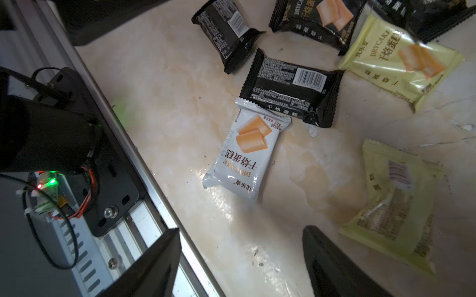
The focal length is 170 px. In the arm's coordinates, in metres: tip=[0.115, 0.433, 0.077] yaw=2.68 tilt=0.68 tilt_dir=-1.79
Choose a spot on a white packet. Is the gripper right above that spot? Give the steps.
White packet: pixel (237, 170)
Where the gripper would land: (253, 217)
Error right in the picture: about -0.012 m
Error up in the picture: about 0.041 m
Picture right, in the arm's axes = (cos(yaw), sin(yaw)) = (cos(2.68), sin(2.68)) = (-0.895, 0.445)
Picture up, in the arm's axes = (-sin(yaw), cos(yaw)) = (-0.445, -0.895)
Move = error right * picture right + error up * picture up = -0.012 * (-0.895, 0.445) + 0.041 * (-0.445, -0.895) = (-0.008, -0.042) m
Goal = tip + move = (0.115, 0.433) + (-0.008, -0.042) = (0.107, 0.391) m
Distance to move = sqrt((-0.008)^2 + (-0.042)^2) = 0.043 m
Lined up (within 0.02 m)? 0.043 >= 0.02, so no
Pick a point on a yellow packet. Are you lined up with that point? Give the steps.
Yellow packet: pixel (392, 226)
Where the gripper would land: (253, 217)
Error right in the picture: about 0.103 m
Error up in the picture: about 0.002 m
Picture right, in the arm's axes = (cos(yaw), sin(yaw)) = (cos(2.68), sin(2.68)) = (-0.895, 0.445)
Picture up, in the arm's axes = (-sin(yaw), cos(yaw)) = (-0.445, -0.895)
Move = error right * picture right + error up * picture up = 0.103 * (-0.895, 0.445) + 0.002 * (-0.445, -0.895) = (-0.093, 0.044) m
Goal = tip + move = (0.115, 0.433) + (-0.093, 0.044) = (0.022, 0.477) m
Distance to move = sqrt((-0.093)^2 + 0.044^2) = 0.103 m
Lined up (within 0.02 m)? 0.103 >= 0.02, so no
